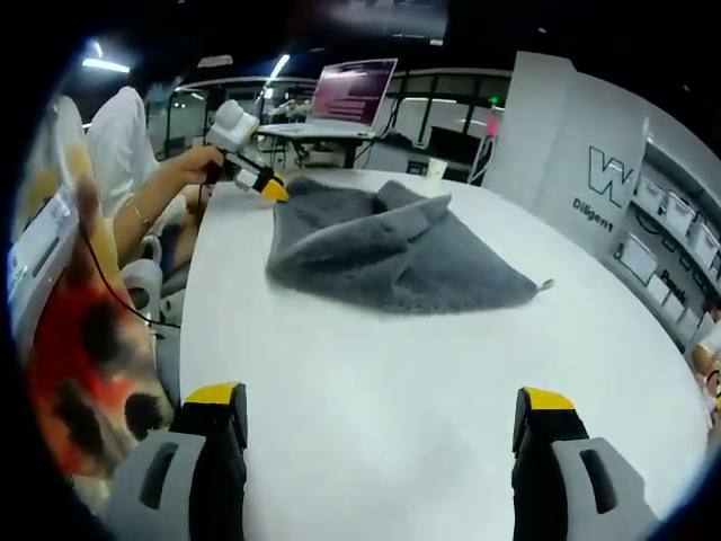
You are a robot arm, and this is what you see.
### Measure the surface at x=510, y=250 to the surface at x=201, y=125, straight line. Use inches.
219.5 in

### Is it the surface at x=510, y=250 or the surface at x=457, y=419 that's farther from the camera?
the surface at x=510, y=250

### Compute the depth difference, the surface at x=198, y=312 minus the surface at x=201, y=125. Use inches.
-114.6 in

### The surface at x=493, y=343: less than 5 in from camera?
no

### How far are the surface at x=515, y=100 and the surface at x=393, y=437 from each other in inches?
122.9 in

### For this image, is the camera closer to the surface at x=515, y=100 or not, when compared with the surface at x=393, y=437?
no

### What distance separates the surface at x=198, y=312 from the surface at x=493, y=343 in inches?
10.9 in

